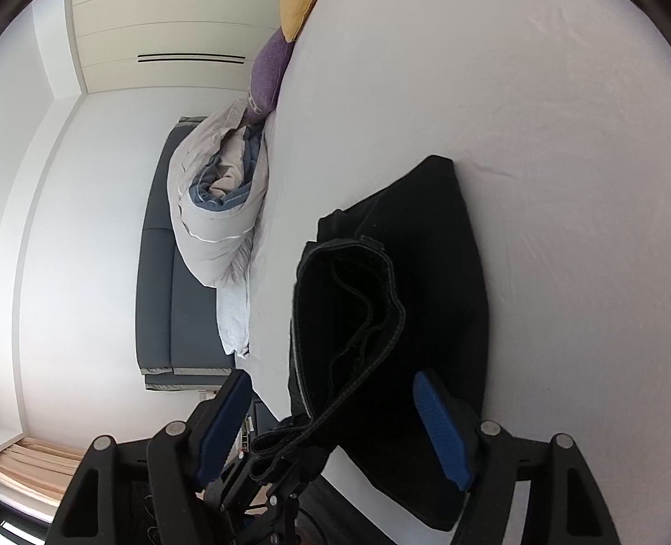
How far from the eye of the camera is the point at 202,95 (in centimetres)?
210.4

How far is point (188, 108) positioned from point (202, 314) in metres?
1.896

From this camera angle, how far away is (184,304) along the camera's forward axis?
1.542 m

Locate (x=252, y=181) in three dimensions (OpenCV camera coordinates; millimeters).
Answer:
(-274, -309, 882)

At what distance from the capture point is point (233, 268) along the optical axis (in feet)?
3.719

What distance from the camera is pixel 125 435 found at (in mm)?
1280

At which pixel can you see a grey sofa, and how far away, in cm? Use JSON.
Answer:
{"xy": [171, 278], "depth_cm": 154.4}

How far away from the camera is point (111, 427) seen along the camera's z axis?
1.241 metres

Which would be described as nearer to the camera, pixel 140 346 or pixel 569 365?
pixel 569 365

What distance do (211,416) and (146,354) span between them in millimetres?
1782

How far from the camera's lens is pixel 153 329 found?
1.438m

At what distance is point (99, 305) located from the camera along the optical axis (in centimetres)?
140.6

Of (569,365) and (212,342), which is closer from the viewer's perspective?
(569,365)

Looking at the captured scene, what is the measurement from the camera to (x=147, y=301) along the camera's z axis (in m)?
1.452

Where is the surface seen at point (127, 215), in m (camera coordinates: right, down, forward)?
(-1.491, -0.444, 1.600)

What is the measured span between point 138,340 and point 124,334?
209 mm

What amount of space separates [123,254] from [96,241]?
26.9cm

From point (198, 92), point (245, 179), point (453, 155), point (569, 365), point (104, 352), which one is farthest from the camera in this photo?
point (198, 92)
